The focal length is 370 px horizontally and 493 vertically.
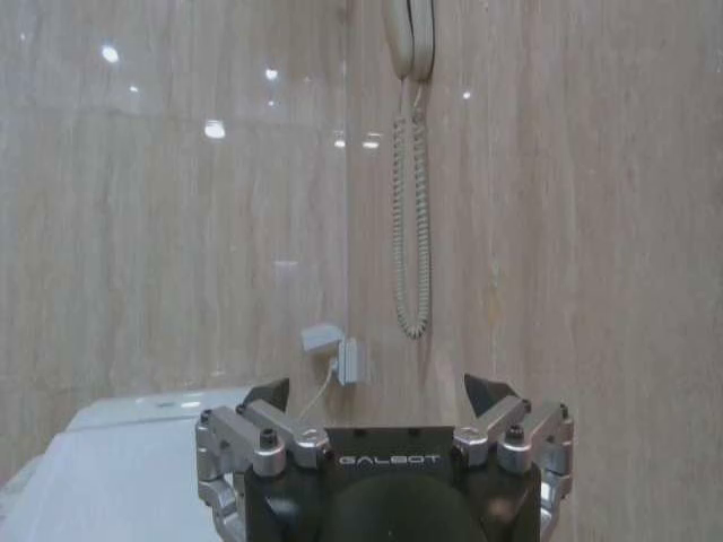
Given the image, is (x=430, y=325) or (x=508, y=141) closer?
(x=508, y=141)

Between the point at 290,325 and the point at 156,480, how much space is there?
53.0cm

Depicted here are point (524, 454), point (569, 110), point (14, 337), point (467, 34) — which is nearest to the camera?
point (524, 454)

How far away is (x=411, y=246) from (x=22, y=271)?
105.1 centimetres

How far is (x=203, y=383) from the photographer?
1033 mm

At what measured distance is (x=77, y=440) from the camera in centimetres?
66.5

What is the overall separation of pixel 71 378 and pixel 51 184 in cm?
39.5

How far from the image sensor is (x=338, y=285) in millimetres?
1135

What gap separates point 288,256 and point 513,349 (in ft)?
2.823

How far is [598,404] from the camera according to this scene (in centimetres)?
24.9

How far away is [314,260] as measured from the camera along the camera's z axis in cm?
112.5

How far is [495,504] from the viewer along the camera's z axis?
0.114 metres

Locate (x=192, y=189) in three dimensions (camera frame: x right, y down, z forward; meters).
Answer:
(-0.506, -0.201, 1.058)

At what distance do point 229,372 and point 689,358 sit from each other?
1038mm

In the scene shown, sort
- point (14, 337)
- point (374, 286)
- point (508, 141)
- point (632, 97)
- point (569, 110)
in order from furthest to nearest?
point (14, 337)
point (374, 286)
point (508, 141)
point (569, 110)
point (632, 97)

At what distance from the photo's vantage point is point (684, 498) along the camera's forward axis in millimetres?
197

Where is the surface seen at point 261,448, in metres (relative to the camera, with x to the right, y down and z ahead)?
(-0.036, 0.043, 0.125)

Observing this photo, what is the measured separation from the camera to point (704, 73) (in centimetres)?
19.1

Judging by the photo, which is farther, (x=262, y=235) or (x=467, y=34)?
(x=262, y=235)

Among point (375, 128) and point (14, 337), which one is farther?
point (14, 337)

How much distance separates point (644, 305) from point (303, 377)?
96.7cm

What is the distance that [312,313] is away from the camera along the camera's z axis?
1.114m

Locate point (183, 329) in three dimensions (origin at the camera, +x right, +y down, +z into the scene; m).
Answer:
(-0.518, 0.100, 1.031)
